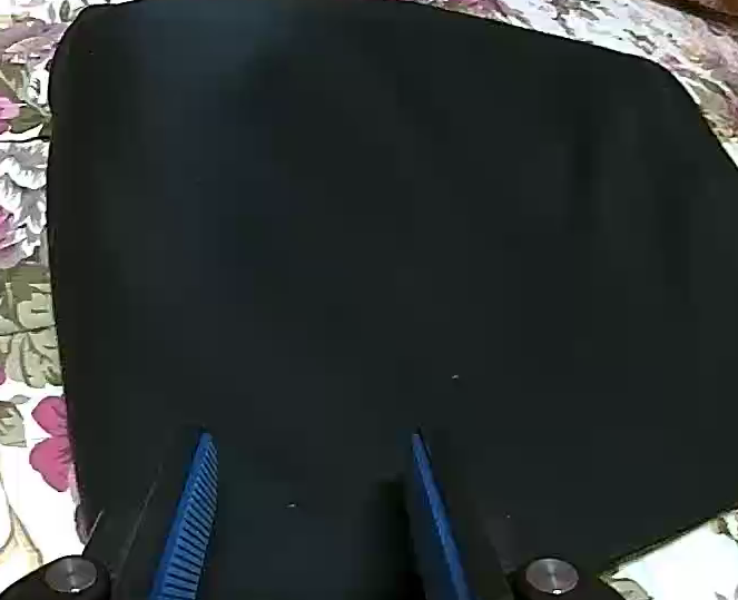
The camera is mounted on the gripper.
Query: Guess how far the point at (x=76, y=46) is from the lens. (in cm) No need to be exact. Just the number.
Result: 22
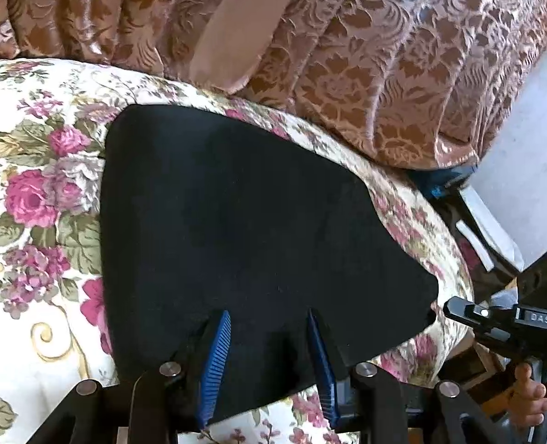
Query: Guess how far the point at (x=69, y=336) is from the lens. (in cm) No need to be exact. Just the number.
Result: 12
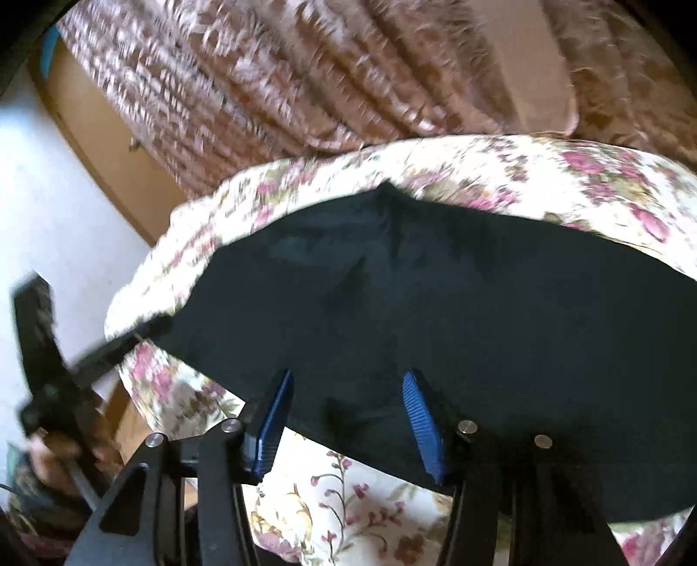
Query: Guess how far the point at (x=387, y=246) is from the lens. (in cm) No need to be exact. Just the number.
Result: 24
